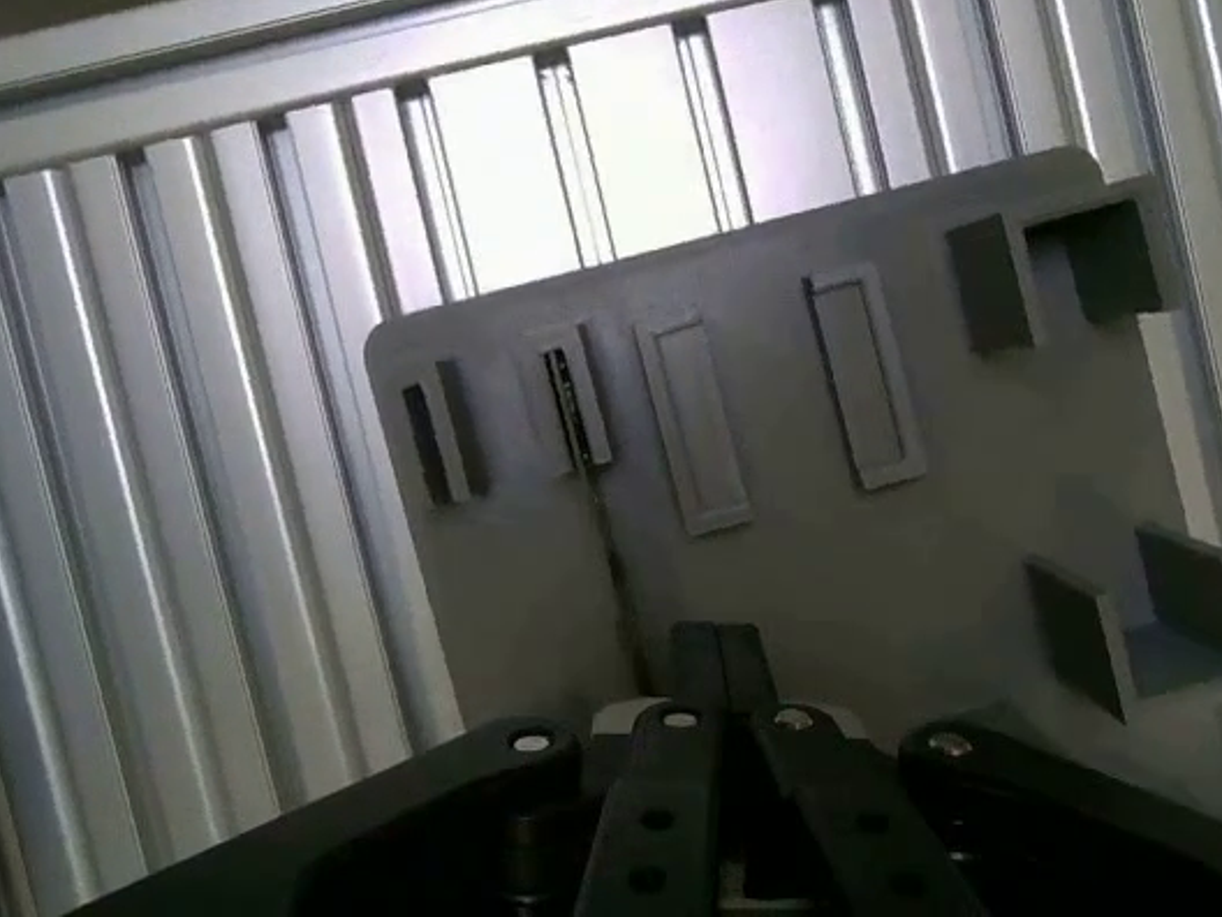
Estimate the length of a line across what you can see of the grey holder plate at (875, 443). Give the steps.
True span ≈ 20.6 cm
Opposite edges: (439, 625), (1172, 480)
Apparent span = sqrt((1172 - 439)^2 + (625 - 480)^2) = 747 px
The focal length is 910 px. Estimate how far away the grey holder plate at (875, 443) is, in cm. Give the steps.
Depth = focal length * true span / apparent span = 910 * 20.6 / 747 = 25.1 cm
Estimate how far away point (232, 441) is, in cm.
25.2
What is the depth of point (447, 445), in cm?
22.3
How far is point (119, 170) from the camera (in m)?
0.25
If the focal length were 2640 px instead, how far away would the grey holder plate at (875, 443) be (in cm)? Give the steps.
Depth = focal length * true span / apparent span = 2640 * 20.6 / 747 = 72.8 cm
